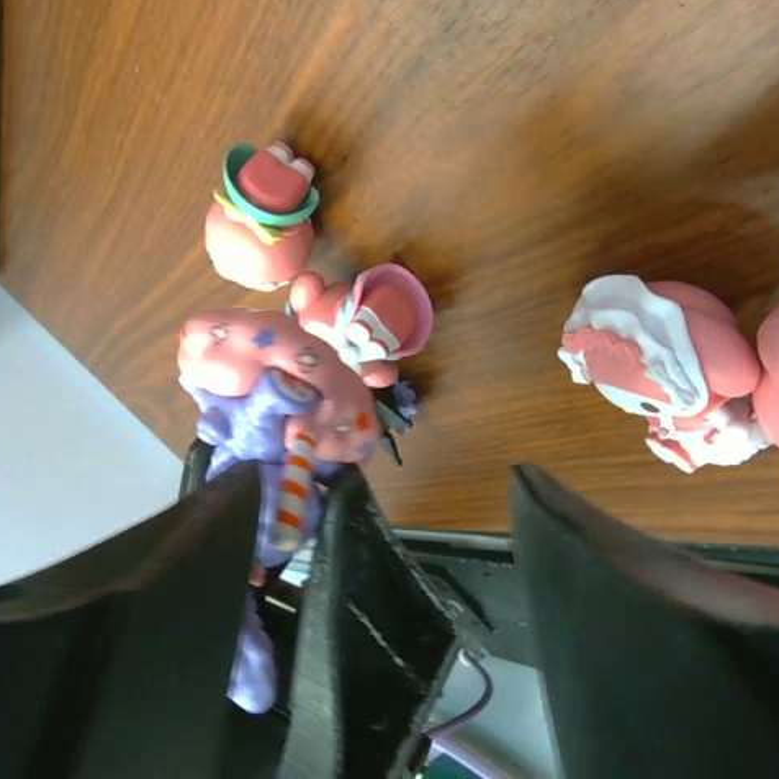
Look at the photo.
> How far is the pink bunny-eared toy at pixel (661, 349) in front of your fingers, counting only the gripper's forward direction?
about 0.029 m
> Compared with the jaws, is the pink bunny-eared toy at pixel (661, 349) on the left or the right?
right
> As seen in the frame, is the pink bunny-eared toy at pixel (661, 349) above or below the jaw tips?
above
